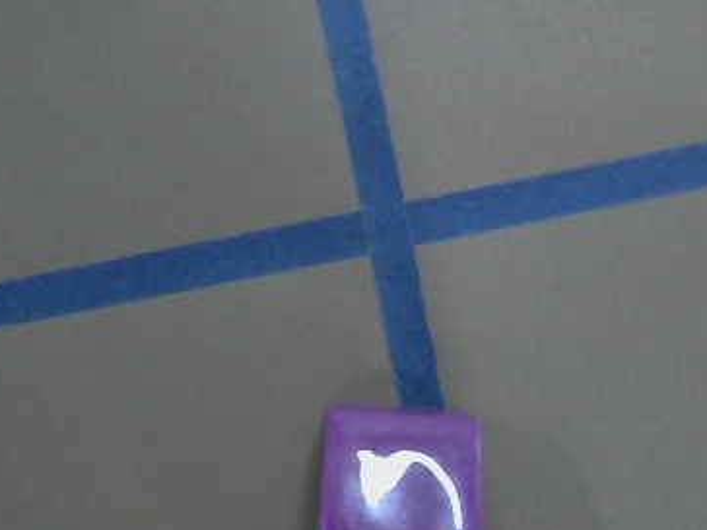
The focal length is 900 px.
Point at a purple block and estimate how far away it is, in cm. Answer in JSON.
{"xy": [401, 472], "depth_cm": 17.7}
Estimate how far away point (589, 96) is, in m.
0.200
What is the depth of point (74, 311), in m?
0.202
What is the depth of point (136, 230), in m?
0.202
